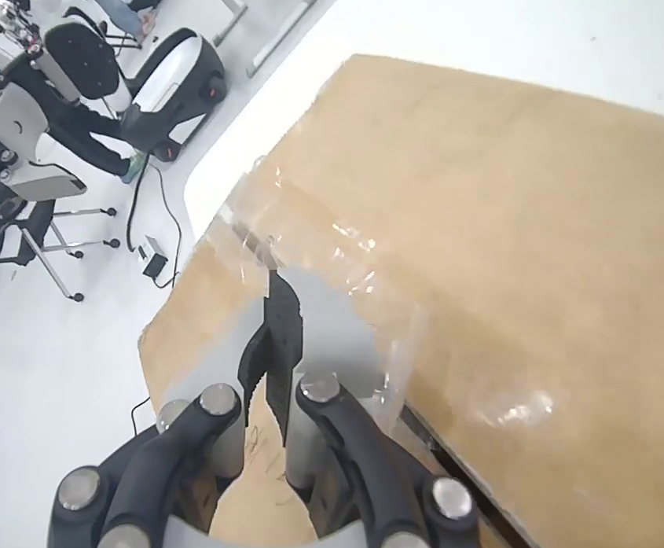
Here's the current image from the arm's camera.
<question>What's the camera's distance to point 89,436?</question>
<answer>1.59 meters</answer>
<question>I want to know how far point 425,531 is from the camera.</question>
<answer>0.06 meters</answer>
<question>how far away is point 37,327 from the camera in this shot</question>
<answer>2.35 meters</answer>
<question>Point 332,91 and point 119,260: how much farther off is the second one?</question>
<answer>1.80 meters</answer>
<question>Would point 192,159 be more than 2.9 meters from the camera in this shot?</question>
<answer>nope</answer>
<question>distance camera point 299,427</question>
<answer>0.08 meters</answer>
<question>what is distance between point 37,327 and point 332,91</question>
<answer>3.01 meters</answer>
